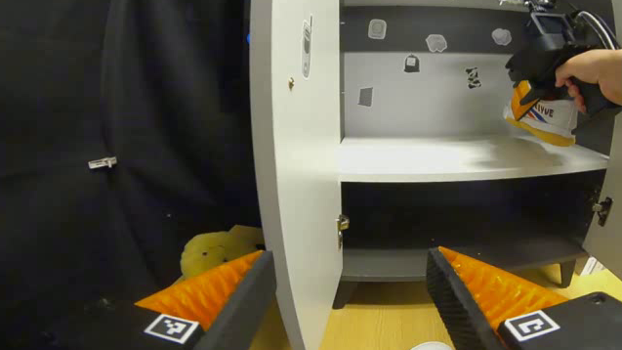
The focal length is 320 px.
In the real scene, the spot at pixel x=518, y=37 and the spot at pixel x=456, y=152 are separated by thirty-seven centimetres, point to point.
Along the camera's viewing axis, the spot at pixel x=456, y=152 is fifty-two centimetres out.
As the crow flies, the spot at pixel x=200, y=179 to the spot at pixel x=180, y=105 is twenty-six centimetres.
